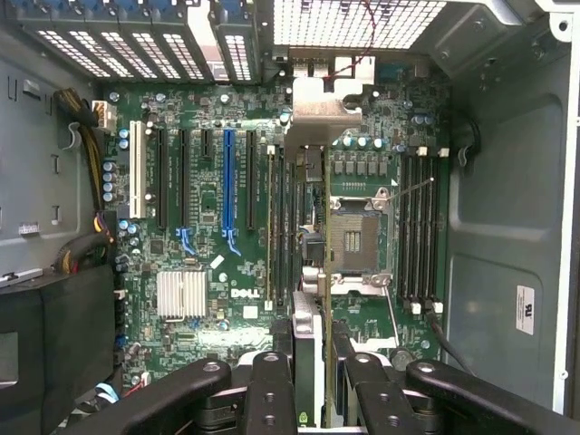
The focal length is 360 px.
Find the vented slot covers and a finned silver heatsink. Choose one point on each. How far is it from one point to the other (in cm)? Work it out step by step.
Vented slot covers: pixel (137, 46), depth ~ 24.9 cm
Finned silver heatsink: pixel (182, 294), depth ~ 32.6 cm
Gap in the image plane ~ 19.0 cm
Depth gap = 32.6 - 24.9 = 7.7 cm
Distance = sqrt(gap in the image plane**2 + depth gap**2) = sqrt(19.0**2 + 7.7**2) = 20.5 cm
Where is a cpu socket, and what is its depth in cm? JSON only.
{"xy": [355, 237], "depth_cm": 33.5}
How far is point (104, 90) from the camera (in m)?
0.32
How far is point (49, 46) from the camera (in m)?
0.25
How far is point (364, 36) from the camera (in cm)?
27.4
